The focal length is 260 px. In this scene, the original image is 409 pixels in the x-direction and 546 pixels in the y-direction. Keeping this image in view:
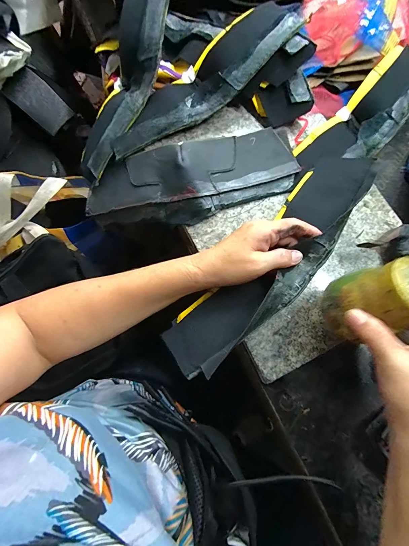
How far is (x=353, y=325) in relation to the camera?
0.239m

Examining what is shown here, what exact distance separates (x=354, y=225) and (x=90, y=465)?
0.403 meters

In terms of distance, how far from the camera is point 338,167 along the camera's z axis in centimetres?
34.2

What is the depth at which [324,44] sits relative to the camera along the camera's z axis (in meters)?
0.419

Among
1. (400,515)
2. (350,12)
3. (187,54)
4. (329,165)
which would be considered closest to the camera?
(400,515)

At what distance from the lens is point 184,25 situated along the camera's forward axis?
0.405 meters

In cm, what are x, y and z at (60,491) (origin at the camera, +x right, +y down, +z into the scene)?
(-11.1, 16.8, 20.2)

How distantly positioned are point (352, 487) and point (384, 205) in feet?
1.165

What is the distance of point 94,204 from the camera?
15.50 inches

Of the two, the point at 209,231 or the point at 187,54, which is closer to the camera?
the point at 209,231

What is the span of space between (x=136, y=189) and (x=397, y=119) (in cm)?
40.0

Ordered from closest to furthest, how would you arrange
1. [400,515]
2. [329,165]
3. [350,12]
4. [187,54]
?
[400,515] → [329,165] → [187,54] → [350,12]

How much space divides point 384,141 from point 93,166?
43.5cm

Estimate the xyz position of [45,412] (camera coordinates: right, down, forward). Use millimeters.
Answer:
(-137, 121, 228)

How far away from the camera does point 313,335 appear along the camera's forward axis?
1.056 feet

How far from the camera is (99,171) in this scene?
38.4cm

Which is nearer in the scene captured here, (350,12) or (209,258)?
(209,258)

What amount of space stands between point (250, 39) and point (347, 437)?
0.518m

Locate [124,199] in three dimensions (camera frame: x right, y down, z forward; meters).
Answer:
(-0.114, -0.105, 0.376)

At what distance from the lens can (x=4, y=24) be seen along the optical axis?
494mm

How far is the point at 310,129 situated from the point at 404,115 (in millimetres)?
136

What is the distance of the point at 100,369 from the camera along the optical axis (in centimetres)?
46.3
